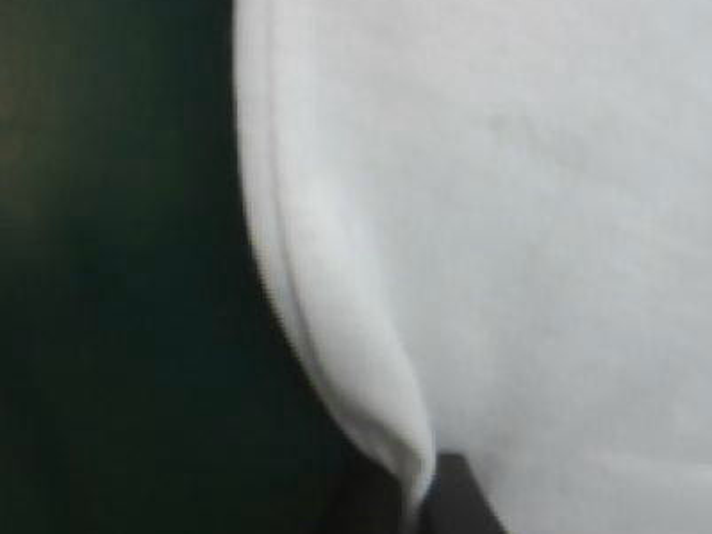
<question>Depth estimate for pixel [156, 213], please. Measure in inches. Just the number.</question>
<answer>4.1</answer>
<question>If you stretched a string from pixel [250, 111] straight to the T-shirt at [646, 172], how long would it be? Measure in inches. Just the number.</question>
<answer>1.8</answer>
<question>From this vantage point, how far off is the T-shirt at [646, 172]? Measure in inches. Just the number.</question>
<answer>4.1</answer>
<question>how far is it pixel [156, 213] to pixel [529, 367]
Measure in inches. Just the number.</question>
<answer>1.9</answer>
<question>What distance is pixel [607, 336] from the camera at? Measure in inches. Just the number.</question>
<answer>4.3</answer>
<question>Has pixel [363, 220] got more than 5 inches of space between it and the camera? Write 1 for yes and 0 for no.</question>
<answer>0</answer>
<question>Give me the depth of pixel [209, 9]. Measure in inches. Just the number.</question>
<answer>3.8</answer>
